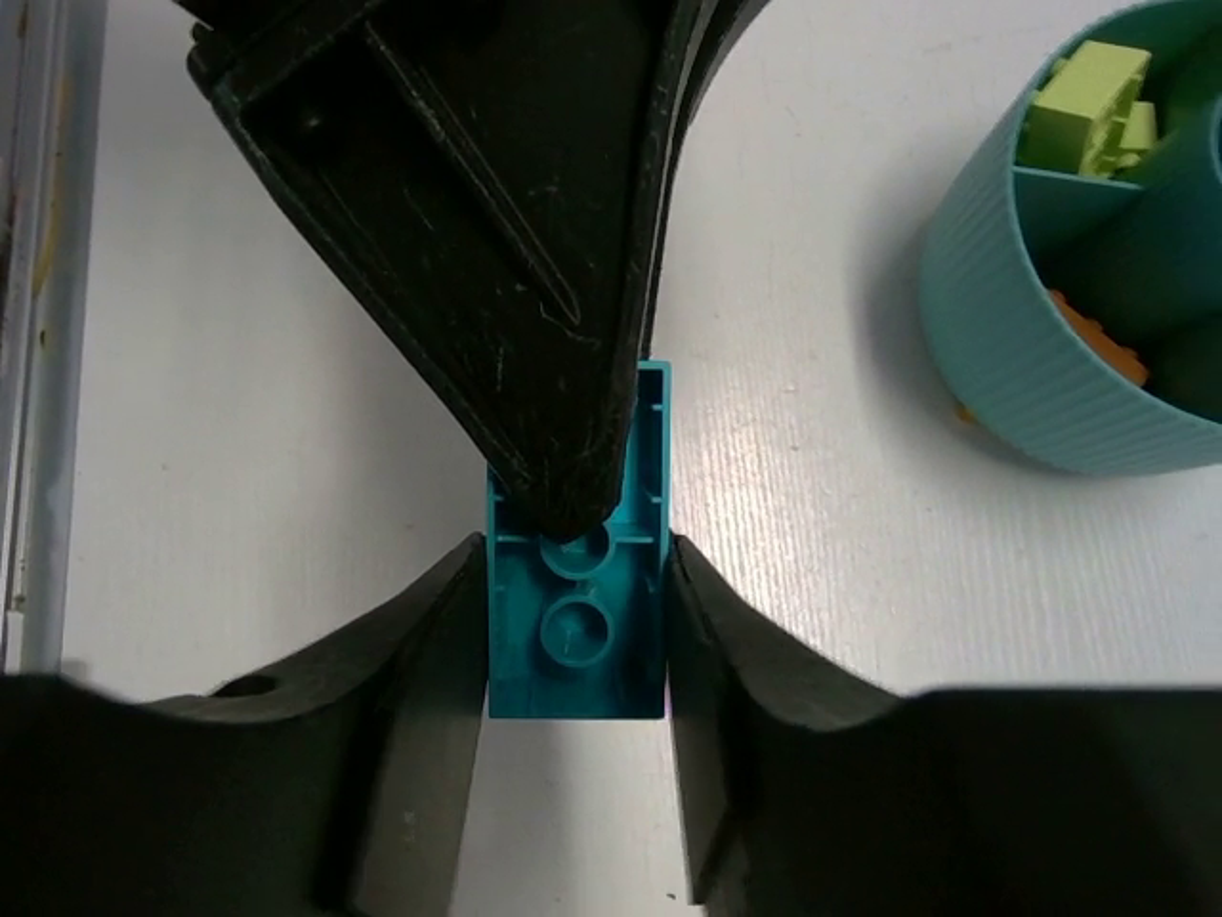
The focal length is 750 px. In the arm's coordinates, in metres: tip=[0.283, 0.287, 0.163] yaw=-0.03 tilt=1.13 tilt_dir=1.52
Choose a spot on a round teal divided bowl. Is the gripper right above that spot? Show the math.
Round teal divided bowl: at (1012, 358)
Going straight down, the gripper lands at: (579, 553)
Gap right in the image ≈ 0.141 m
Gap up in the image ≈ 0.075 m
Image right, in the arm's axes = (cos(yaw), sin(yaw)) = (cos(-0.03), sin(-0.03)) = (1.000, -0.030)
Image up, in the arm's axes = (-sin(yaw), cos(yaw)) = (0.030, 1.000)
Move = gap right × image right + gap up × image up = 0.141 × (1.000, -0.030) + 0.075 × (0.030, 1.000) = (0.143, 0.071) m
Target = tip + move = (0.283, 0.287) + (0.143, 0.071) = (0.426, 0.358) m
Length of the move = √(0.143² + 0.071²) = 0.160 m
Lined up (within 0.02 m)? 0.160 ≥ 0.02, so no
